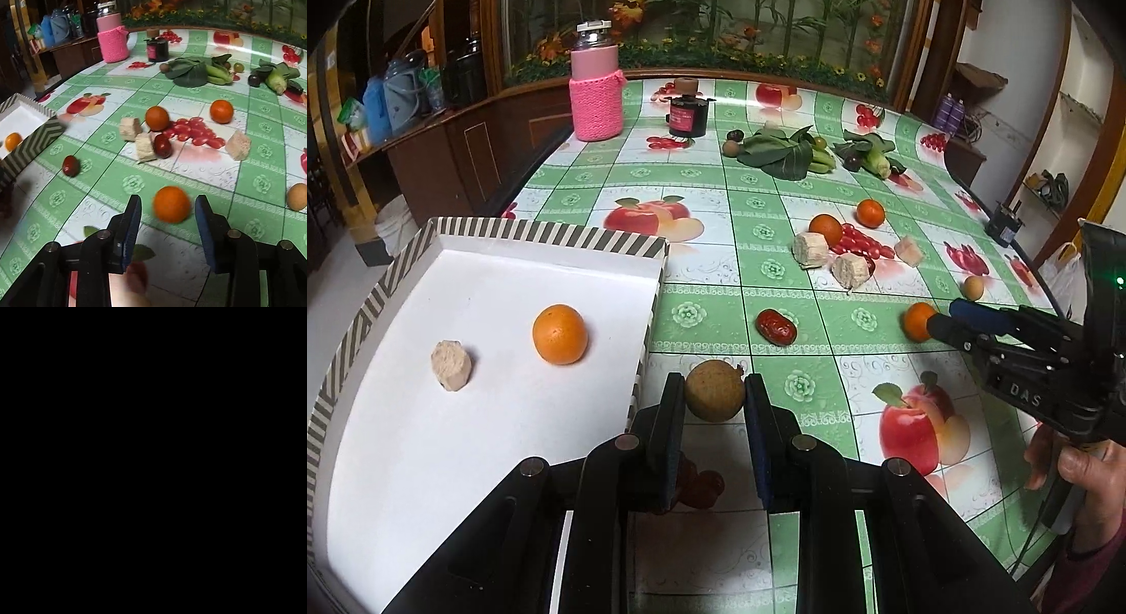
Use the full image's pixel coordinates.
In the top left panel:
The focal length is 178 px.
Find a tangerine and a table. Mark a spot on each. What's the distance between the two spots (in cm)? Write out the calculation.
Tangerine: pixel (171, 203), depth ≈ 13.4 cm
Table: pixel (264, 152), depth ≈ 19.2 cm
Offset across the image ≈ 12.2 cm
Depth offset = 19.2 - 13.4 = 5.8 cm
Straight-line distance = √(offset across the image² + depth offset²) = √(12.2² + 5.8²) = 13.5 cm
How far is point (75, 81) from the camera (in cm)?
38.2
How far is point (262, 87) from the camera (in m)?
0.308
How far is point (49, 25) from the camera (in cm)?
102.4
